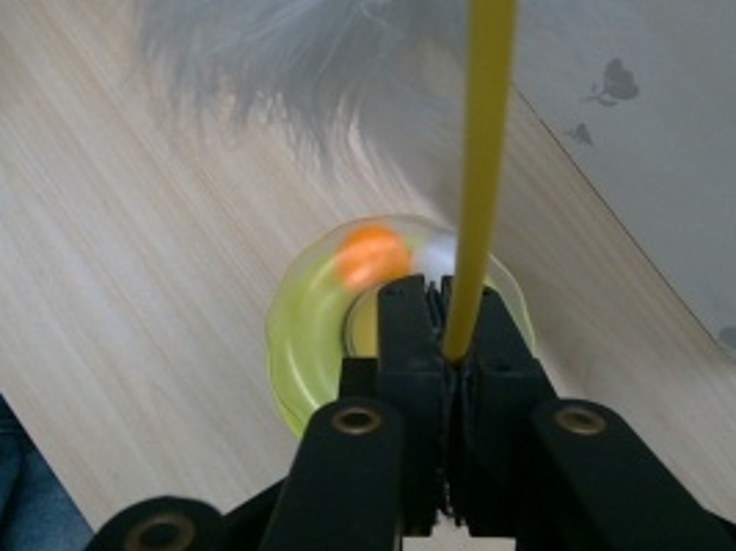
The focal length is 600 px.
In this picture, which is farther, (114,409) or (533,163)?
(533,163)

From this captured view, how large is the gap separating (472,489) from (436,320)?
0.104ft

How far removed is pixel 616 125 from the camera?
10.50 inches

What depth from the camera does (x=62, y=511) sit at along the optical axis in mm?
352

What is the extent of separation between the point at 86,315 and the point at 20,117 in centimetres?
11.6

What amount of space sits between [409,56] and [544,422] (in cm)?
28.6

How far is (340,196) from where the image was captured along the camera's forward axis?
323 mm

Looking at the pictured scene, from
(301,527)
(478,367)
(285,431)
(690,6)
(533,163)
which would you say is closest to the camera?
(301,527)

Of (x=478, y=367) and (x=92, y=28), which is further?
(x=92, y=28)

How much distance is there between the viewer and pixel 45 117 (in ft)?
1.077

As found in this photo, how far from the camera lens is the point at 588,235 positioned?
32.1cm

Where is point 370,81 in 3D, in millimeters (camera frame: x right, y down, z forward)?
(2, -105, 327)

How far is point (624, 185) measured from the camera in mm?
290

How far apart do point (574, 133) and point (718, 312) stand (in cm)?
11.3

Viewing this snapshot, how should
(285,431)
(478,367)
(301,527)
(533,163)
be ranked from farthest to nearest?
(533,163), (285,431), (478,367), (301,527)

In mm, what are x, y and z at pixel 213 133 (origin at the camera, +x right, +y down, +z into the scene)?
(-83, -77, 327)

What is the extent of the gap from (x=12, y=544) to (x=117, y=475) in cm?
10.1

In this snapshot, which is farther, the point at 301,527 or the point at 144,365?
the point at 144,365

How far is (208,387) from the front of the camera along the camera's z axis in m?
0.307

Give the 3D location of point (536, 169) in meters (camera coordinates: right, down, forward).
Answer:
(0.092, -0.058, 0.326)

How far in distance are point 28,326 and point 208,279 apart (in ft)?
0.311

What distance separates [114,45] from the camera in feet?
1.097

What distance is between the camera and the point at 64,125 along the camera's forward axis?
1.075ft
